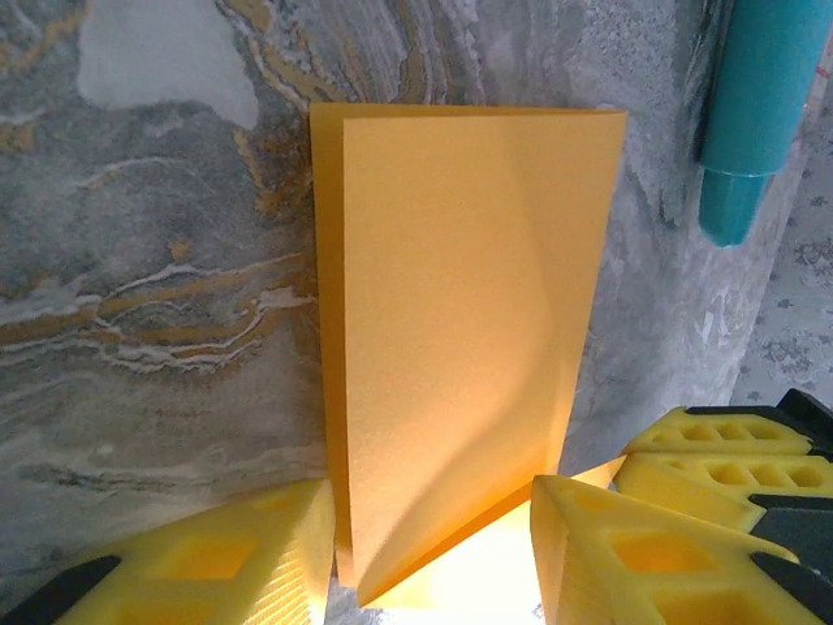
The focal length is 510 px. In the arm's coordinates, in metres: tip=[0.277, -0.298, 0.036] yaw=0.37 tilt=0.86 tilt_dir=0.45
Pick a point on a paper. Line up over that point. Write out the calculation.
Paper: at (461, 218)
Spot straight below the gripper: (379, 474)
Offset right in the image ≈ 0.020 m
Offset up in the image ≈ 0.049 m
Image right, in the arm's axes = (cos(yaw), sin(yaw)) = (cos(0.37), sin(0.37)) = (0.932, 0.362)
Image up, in the arm's axes = (-sin(yaw), cos(yaw)) = (-0.362, 0.932)
Move = offset right · image right + offset up · image up = 0.020 · (0.932, 0.362) + 0.049 · (-0.362, 0.932) = (0.001, 0.053) m
New position = tip + move = (0.277, -0.298) + (0.001, 0.053) = (0.278, -0.245) m
Distance to move = √(0.001² + 0.053²) = 0.053 m
Lined up to begin with (within 0.02 m)? 0.053 ≥ 0.02, so no
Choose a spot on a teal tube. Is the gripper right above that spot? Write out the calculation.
Teal tube: at (776, 38)
Spot straight below the gripper: (379, 474)
Offset right in the image ≈ 0.189 m
Offset up in the image ≈ 0.091 m
Image right, in the arm's axes = (cos(yaw), sin(yaw)) = (cos(0.37), sin(0.37)) = (0.932, 0.362)
Image up, in the arm's axes = (-sin(yaw), cos(yaw)) = (-0.362, 0.932)
Move = offset right · image right + offset up · image up = 0.189 · (0.932, 0.362) + 0.091 · (-0.362, 0.932) = (0.143, 0.153) m
New position = tip + move = (0.277, -0.298) + (0.143, 0.153) = (0.420, -0.145) m
Distance to move = √(0.143² + 0.153²) = 0.209 m
Lined up (within 0.02 m)? 0.209 ≥ 0.02, so no
